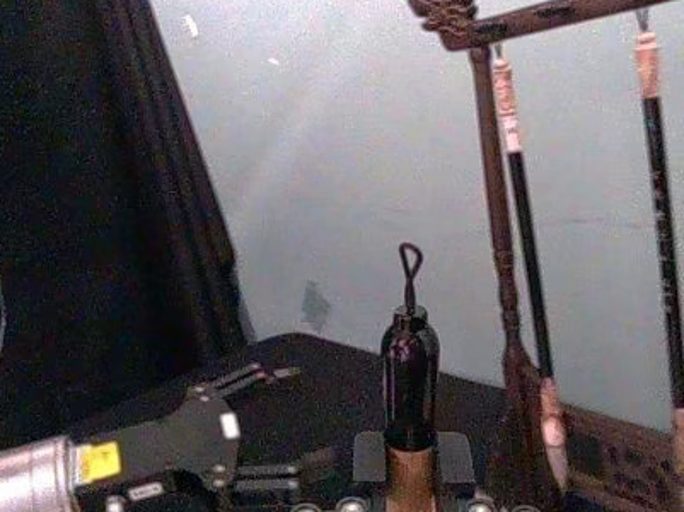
Input: What's the camera depth reading for pixel x=89, y=36 in cm?
Output: 98.9 cm
Input: What's the z-distance of pixel x=272, y=116 from the camera in cm?
Output: 85.1 cm
Input: So how far away from us is pixel x=379, y=226 in this picture in cm?
Output: 75.8 cm
Input: Guess how far pixel x=103, y=294 is from the lens. [cm]
Output: 102.8 cm
Input: What distance separates pixel x=149, y=376 from the camera in cm?
Output: 107.5 cm
Input: Given 200 cm, is pixel x=156, y=405 nearer the camera than that?
Output: yes
Input: Depth estimate for pixel x=447, y=427, please. [cm]
Output: 64.1 cm
